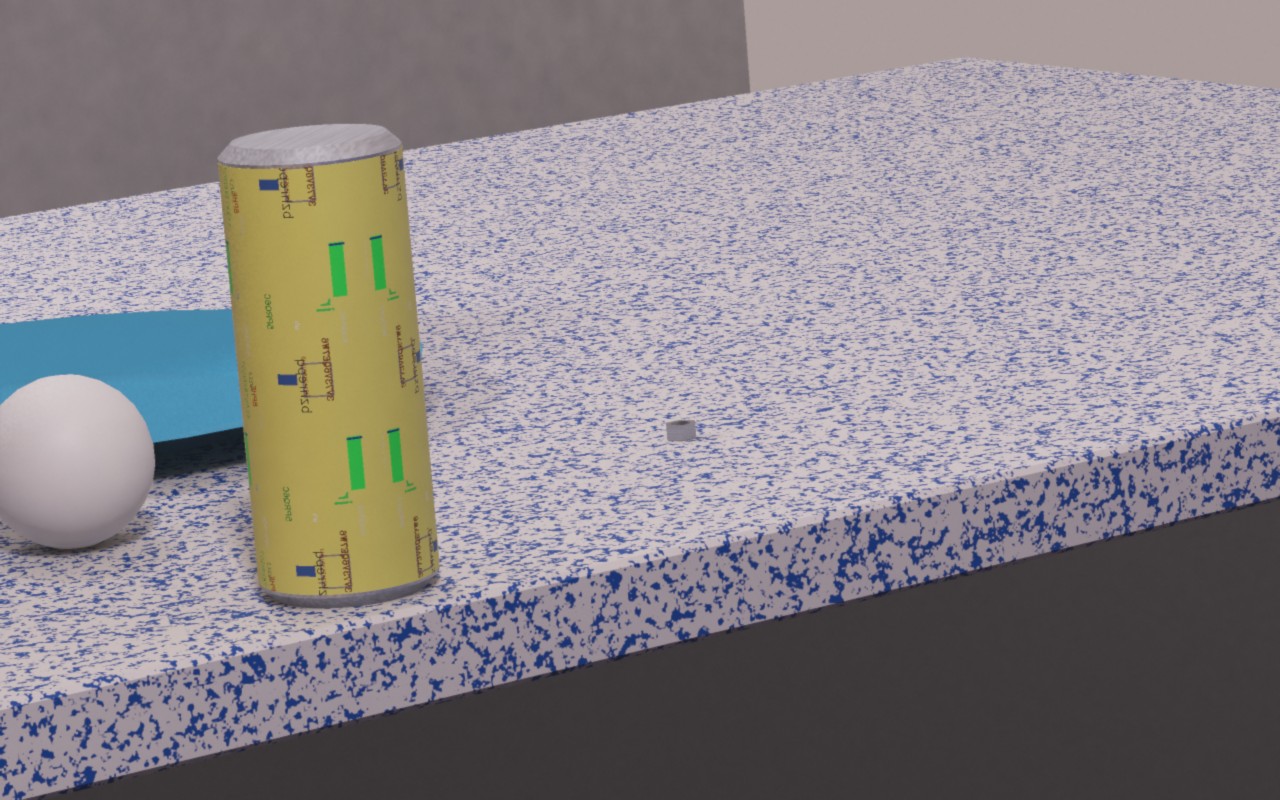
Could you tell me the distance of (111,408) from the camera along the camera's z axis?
1400 millimetres

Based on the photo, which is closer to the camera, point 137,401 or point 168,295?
point 137,401

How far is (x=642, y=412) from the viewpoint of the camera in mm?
1555

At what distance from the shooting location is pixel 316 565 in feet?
4.29

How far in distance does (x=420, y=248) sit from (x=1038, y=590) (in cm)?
326.4

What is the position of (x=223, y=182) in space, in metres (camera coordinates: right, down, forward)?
(-0.119, -0.062, 1.302)

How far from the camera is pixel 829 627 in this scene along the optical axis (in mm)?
5048

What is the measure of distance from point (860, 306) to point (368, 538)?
0.45m

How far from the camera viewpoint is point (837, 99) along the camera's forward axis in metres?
2.28

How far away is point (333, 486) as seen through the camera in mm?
1303

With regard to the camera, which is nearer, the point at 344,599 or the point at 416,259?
the point at 344,599

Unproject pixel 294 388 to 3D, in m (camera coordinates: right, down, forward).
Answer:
(-0.098, -0.003, 1.299)

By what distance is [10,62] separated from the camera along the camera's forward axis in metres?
5.59

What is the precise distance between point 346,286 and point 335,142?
41 mm

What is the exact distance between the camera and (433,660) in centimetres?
131.2

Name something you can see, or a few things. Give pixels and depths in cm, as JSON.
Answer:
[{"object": "nut", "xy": [681, 430], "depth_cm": 150.2}, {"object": "can", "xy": [329, 364], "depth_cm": 129.6}]

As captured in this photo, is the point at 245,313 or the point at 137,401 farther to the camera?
the point at 137,401

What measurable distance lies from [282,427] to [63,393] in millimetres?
121
